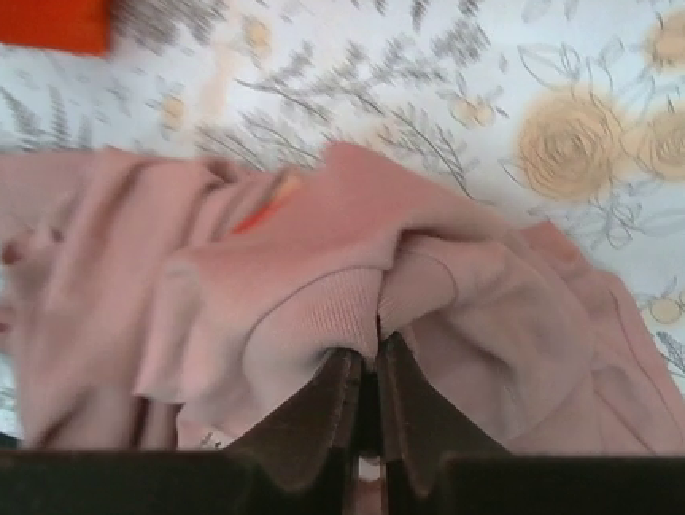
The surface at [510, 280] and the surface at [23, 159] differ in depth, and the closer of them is the surface at [510, 280].
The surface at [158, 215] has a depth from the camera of 28.5 cm.
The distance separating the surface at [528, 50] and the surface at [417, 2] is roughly 5.2 cm.
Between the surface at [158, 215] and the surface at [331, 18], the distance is 11.8 cm.
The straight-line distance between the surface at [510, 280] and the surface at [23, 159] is 29.3 cm.
